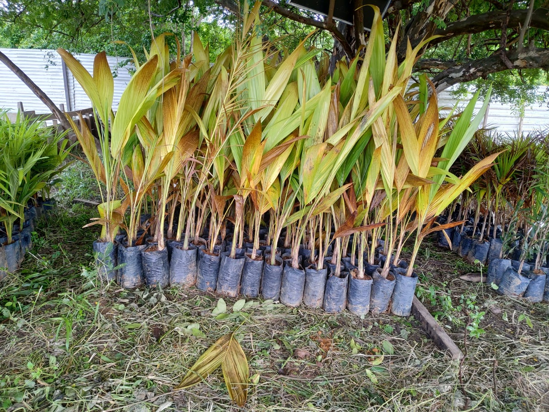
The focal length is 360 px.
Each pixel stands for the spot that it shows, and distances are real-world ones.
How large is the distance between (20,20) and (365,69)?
2780 mm

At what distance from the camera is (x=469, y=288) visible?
1.90m

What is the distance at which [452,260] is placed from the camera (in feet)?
7.38

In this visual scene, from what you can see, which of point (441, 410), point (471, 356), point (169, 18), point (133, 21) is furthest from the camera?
point (133, 21)

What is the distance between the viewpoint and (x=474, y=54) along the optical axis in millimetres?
3543

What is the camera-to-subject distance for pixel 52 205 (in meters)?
2.26

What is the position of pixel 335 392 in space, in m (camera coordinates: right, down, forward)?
(0.19, 0.59, 1.14)

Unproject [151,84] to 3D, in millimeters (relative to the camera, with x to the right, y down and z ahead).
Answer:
(-469, -464, 1361)

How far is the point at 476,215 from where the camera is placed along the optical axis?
2.32m

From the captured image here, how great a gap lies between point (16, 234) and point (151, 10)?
2.20 m

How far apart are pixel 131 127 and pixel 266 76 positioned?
2.08 feet

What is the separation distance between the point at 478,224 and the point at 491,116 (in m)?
7.82

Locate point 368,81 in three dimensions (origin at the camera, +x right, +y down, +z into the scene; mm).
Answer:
(363, -484, 1390)

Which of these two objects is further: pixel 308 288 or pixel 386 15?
pixel 386 15

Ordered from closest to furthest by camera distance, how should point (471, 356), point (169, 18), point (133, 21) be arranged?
point (471, 356) < point (169, 18) < point (133, 21)

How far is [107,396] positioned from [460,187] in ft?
4.70

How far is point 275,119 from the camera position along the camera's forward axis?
138cm

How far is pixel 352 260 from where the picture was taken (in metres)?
1.64

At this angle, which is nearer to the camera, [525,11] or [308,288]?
[308,288]

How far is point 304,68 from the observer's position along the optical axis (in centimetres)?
146

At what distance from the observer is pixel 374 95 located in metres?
1.23

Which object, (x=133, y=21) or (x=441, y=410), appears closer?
(x=441, y=410)

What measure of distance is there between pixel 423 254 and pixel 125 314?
1.79 metres
